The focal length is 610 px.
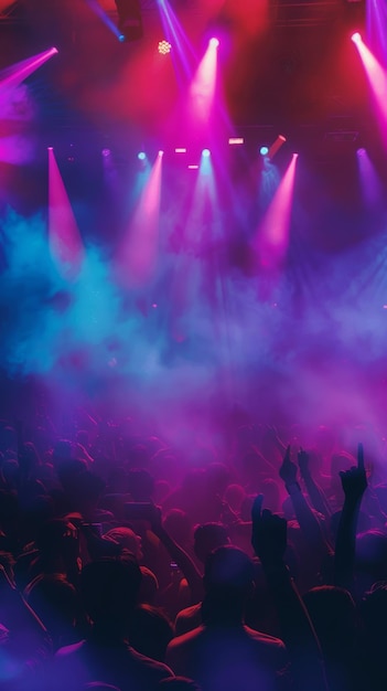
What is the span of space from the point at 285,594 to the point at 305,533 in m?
1.02

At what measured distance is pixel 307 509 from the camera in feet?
9.27

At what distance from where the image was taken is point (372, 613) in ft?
6.89

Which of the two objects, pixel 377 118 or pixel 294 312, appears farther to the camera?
pixel 294 312

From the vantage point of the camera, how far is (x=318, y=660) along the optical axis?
179 cm

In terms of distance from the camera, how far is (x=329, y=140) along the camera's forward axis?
879 centimetres

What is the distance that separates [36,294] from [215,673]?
36.1ft

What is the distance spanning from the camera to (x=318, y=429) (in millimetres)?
7309

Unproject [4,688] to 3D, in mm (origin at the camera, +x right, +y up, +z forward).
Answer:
(-583, -1059, 1878)

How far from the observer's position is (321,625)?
2055mm

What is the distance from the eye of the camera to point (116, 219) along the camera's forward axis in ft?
38.6

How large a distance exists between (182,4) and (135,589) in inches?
261

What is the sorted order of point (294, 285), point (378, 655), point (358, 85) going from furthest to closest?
point (294, 285) → point (358, 85) → point (378, 655)

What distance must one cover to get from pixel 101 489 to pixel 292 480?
1764 millimetres

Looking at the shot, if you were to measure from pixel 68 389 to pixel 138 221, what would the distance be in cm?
378

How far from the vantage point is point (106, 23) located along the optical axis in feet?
23.7

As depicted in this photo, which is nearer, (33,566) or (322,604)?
(322,604)

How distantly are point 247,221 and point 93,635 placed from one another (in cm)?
1048

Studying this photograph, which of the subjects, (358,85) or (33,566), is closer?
(33,566)

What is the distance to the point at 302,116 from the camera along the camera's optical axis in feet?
25.7

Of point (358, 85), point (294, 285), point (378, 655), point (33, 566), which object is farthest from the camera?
point (294, 285)

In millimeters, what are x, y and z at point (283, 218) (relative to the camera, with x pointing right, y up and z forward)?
(1741, 2452, 11688)

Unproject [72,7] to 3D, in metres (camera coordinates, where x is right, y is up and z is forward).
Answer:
(-1.43, 3.98, 7.15)
